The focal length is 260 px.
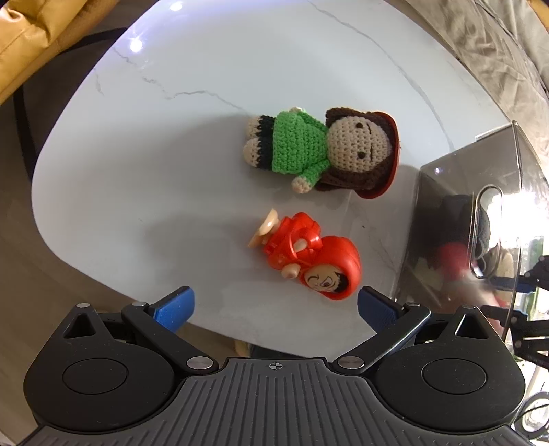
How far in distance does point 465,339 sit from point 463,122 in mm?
421

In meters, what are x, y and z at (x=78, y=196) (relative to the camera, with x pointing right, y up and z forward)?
(-0.173, 0.027, 0.175)

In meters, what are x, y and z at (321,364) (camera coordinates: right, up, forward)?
(0.013, -0.038, 0.062)

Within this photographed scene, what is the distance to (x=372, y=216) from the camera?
247mm

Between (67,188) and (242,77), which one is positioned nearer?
(67,188)

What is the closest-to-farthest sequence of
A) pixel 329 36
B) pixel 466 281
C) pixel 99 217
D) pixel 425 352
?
pixel 425 352
pixel 466 281
pixel 99 217
pixel 329 36

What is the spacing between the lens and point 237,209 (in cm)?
21.2

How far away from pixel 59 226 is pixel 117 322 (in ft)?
0.526

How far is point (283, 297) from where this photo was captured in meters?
0.217

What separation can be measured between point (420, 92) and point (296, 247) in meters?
0.311

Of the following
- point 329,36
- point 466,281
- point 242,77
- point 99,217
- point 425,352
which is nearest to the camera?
point 425,352

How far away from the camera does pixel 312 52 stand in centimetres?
24.8

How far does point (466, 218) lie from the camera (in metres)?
0.177

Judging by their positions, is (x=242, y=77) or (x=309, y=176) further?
(x=242, y=77)

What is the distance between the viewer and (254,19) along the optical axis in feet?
0.763

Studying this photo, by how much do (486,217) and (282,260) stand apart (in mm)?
171

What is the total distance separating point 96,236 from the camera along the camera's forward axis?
0.178 m

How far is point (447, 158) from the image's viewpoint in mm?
223

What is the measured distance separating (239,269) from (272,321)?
54mm

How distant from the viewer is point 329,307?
0.748ft

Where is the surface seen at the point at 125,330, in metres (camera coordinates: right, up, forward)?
(-0.059, -0.041, 0.083)

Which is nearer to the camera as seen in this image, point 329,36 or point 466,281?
point 466,281

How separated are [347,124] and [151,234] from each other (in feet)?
0.590
